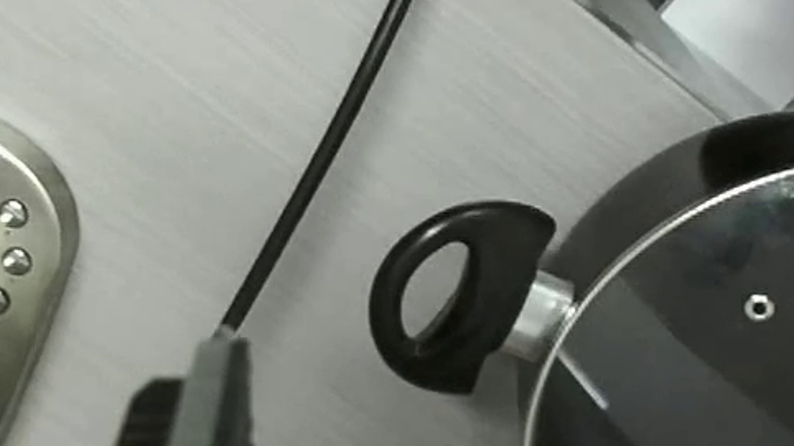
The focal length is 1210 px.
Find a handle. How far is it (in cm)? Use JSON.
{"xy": [503, 231], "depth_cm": 44.5}
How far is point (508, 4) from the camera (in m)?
0.519
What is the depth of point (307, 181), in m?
0.531
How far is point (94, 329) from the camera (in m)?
0.599
